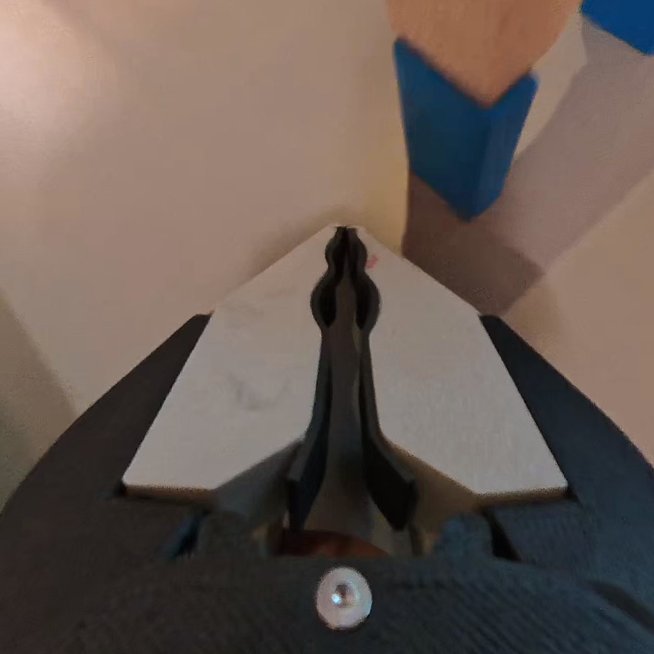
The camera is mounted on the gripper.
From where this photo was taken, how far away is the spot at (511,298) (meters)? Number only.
0.140

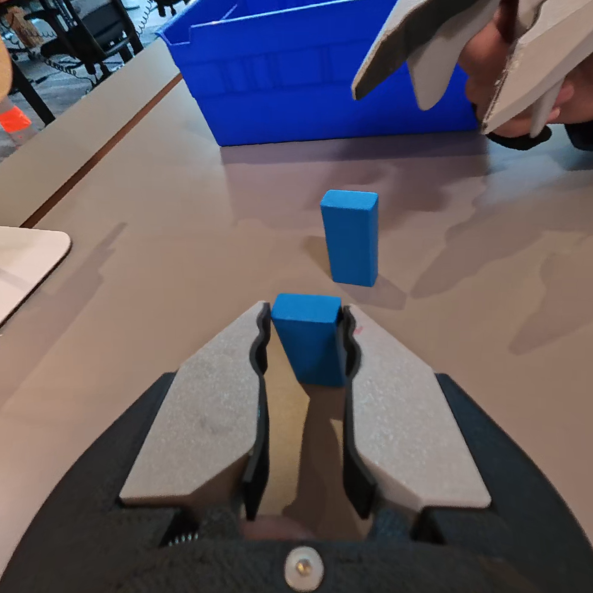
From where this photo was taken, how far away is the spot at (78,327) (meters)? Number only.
0.256

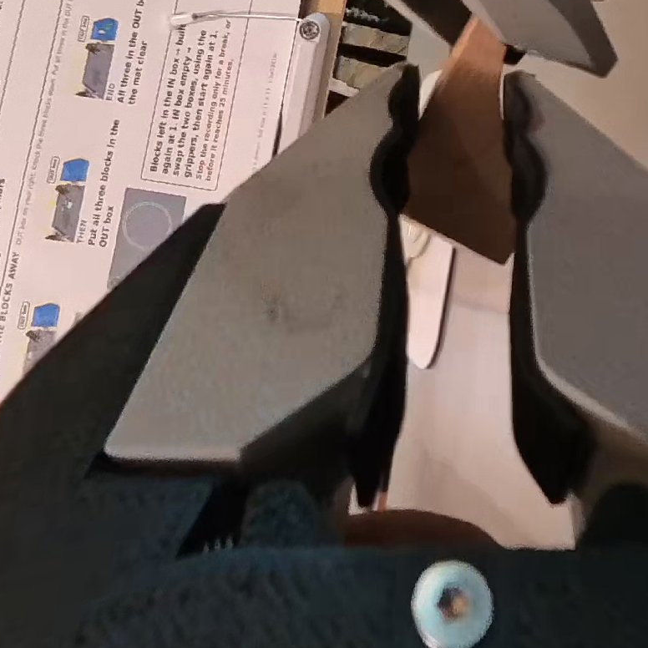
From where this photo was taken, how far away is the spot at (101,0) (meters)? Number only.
0.418

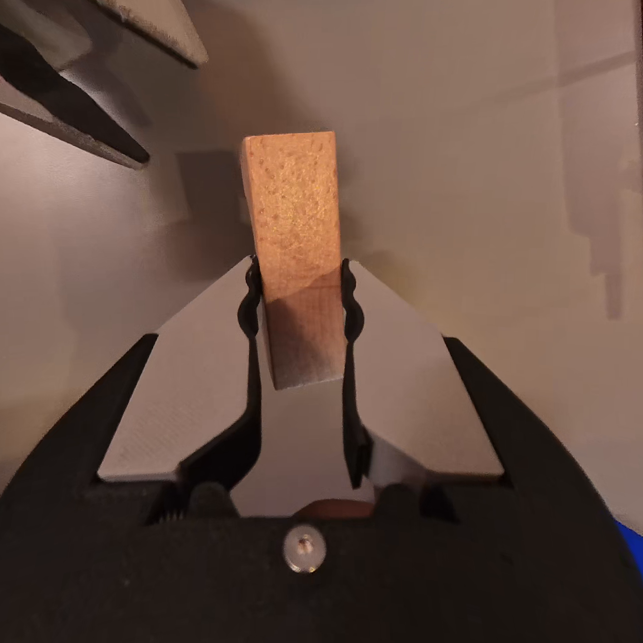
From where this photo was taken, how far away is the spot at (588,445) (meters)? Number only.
0.294

